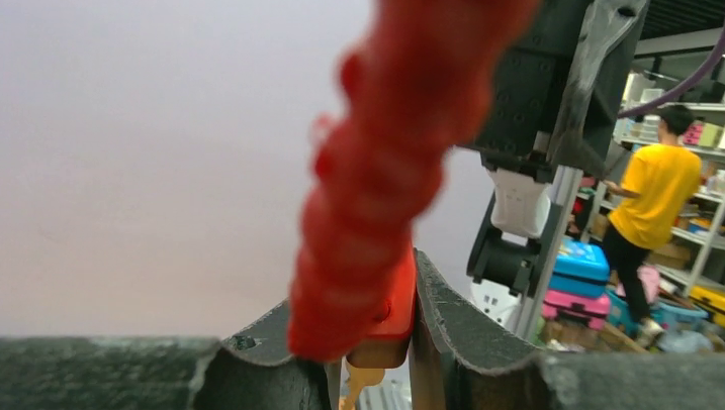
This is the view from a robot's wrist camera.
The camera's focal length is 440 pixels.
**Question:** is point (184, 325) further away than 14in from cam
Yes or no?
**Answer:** yes

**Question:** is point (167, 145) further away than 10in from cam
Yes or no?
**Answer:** yes

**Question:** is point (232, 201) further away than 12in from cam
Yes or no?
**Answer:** yes

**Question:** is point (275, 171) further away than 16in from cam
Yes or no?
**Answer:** yes

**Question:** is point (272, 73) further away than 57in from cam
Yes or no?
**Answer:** no

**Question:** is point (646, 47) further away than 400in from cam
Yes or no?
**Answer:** no

